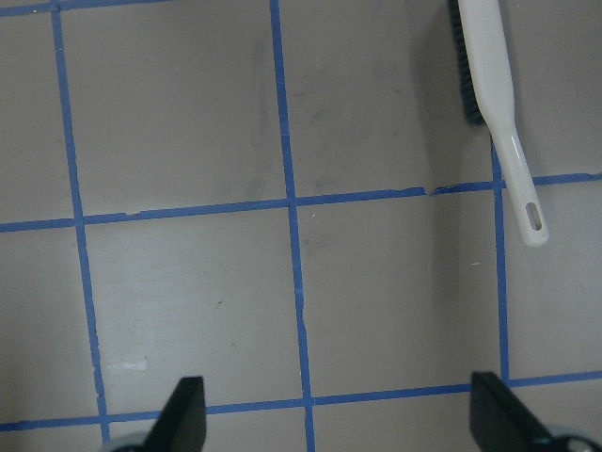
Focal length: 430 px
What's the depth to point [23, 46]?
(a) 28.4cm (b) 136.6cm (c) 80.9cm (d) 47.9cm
(d)
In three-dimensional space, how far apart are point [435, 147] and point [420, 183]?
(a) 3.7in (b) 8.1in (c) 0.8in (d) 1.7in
(d)
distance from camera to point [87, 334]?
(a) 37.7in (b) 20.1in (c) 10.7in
(b)
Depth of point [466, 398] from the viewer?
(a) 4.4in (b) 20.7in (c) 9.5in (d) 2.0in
(b)
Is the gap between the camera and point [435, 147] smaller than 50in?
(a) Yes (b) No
(a)
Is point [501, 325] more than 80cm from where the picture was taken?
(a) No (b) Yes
(a)
